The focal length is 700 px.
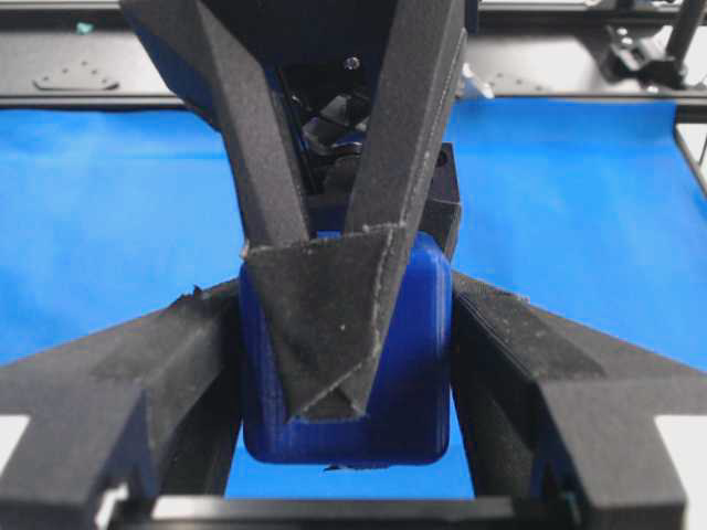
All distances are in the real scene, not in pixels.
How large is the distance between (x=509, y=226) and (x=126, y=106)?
334mm

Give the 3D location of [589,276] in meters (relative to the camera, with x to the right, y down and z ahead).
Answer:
(0.174, 0.011, 0.492)

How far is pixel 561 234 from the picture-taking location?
0.519 metres

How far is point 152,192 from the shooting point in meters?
0.543

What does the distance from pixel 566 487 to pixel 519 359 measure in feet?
0.090

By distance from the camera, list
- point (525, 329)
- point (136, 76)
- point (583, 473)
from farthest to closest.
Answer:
point (136, 76) → point (525, 329) → point (583, 473)

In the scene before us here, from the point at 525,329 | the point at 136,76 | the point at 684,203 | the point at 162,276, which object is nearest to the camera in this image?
the point at 525,329

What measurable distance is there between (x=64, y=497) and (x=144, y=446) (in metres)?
0.013

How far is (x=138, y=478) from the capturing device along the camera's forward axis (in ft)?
0.290

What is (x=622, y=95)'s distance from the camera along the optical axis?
61.9 cm

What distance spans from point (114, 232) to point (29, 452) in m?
0.455

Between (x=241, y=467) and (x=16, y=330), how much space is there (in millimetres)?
182

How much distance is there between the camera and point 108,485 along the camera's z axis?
8.4 cm

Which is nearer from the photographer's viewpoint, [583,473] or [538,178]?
[583,473]

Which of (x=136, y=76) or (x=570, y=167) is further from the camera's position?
(x=136, y=76)

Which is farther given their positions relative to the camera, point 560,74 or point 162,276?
point 560,74

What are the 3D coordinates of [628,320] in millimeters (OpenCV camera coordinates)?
(190, 40, 465)

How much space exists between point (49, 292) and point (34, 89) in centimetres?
25.3

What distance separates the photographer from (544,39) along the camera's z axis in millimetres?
712

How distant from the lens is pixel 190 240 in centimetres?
51.0

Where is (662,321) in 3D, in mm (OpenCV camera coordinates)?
(213, 41, 465)

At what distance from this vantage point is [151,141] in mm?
580

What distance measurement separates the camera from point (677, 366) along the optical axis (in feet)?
0.318
